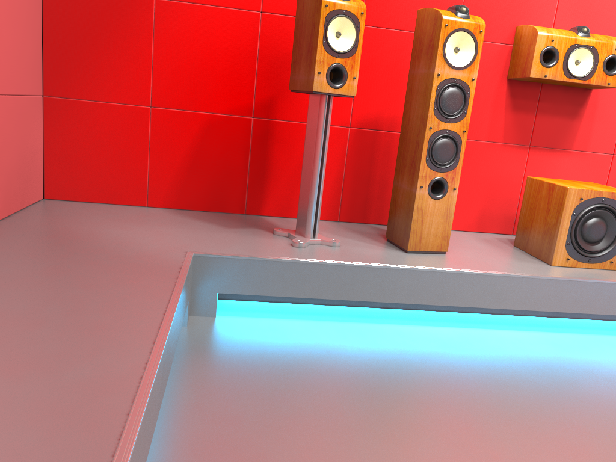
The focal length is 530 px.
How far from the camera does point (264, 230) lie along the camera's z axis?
2.50 m

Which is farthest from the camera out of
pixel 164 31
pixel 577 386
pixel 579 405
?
pixel 164 31

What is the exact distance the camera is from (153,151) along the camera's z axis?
266 centimetres

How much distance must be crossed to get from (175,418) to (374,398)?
584 millimetres

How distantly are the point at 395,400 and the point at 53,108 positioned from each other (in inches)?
81.8

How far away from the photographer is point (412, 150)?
2.33 meters

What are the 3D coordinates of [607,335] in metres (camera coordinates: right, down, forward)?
(1.31, 0.46, 2.33)

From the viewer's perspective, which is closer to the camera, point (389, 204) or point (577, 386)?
point (577, 386)

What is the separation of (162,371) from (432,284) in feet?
4.06

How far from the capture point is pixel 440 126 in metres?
2.24

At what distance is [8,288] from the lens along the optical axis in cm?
149

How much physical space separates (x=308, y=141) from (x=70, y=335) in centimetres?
135

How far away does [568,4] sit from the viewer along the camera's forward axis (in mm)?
2740

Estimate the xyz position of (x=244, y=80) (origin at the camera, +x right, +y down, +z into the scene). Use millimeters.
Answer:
(-314, -745, 2637)

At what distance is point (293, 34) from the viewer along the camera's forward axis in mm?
2613

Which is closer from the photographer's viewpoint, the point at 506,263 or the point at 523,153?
the point at 506,263

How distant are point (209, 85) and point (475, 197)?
1531 millimetres

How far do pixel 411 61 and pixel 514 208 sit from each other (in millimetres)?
1113

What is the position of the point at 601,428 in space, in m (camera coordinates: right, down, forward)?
(0.87, 0.58, 1.57)

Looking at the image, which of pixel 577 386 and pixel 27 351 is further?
pixel 577 386

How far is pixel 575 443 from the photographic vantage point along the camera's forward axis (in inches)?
58.5

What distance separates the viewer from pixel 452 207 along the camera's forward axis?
7.74 ft

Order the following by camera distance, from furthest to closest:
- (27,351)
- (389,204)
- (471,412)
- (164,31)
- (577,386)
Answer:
(389,204) → (164,31) → (577,386) → (471,412) → (27,351)
